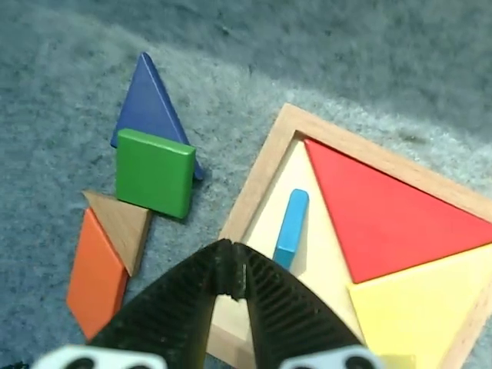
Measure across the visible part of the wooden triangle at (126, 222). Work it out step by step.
Actual size ≈ 2.4 cm
Opposite edges: (106, 235), (148, 210)
Size in the image = √((148 - 106)² + (235 - 210)²) = 49 px
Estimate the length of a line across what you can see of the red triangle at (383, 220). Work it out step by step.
Actual size ≈ 4.8 cm
Opposite edges: (355, 281), (402, 182)
Size in the image = √((402 - 355)² + (281 - 182)²) = 110 px
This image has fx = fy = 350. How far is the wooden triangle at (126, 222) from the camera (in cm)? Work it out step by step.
Depth = focal length × actual size / size in the image = 350 × 2.4 / 49 = 17.1 cm
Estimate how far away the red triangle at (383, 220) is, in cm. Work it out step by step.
Depth = focal length × actual size / size in the image = 350 × 4.8 / 110 = 15.3 cm
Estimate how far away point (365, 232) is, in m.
0.152
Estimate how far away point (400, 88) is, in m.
0.158
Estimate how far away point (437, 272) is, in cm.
14.9
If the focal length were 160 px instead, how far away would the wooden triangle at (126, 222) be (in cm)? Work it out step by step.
Depth = focal length × actual size / size in the image = 160 × 2.4 / 49 = 7.8 cm
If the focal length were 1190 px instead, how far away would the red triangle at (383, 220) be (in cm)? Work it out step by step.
Depth = focal length × actual size / size in the image = 1190 × 4.8 / 110 = 51.9 cm
